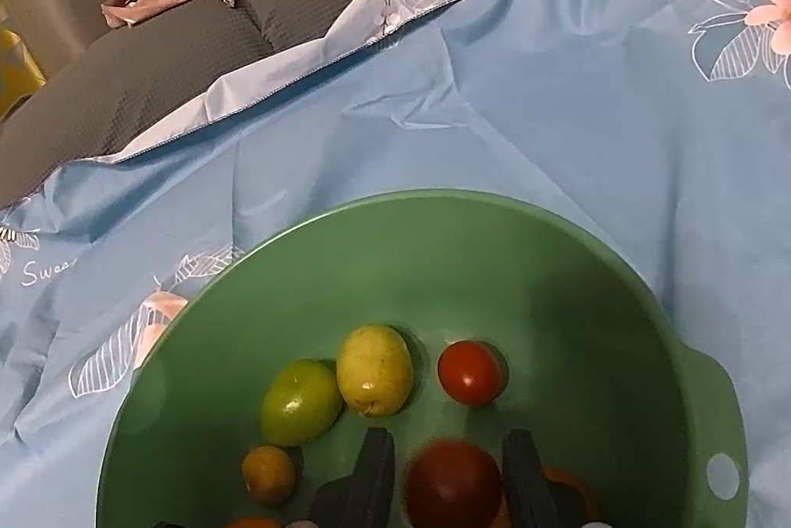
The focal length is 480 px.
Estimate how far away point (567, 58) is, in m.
0.389
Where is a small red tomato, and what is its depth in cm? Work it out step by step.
Pixel: (468, 372)
Edge pixels: (445, 348), (494, 398)
Span in the image = √((494 − 445)² + (398 − 348)²) = 70 px
Physical span ≈ 2.9 cm
Distance from the camera = focal length × physical span ÷ span in the image = 480 × 2.9 ÷ 70 = 19.9 cm
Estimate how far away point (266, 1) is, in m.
0.414
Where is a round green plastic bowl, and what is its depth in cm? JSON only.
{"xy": [604, 299], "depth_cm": 14.3}
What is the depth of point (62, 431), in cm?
26.1
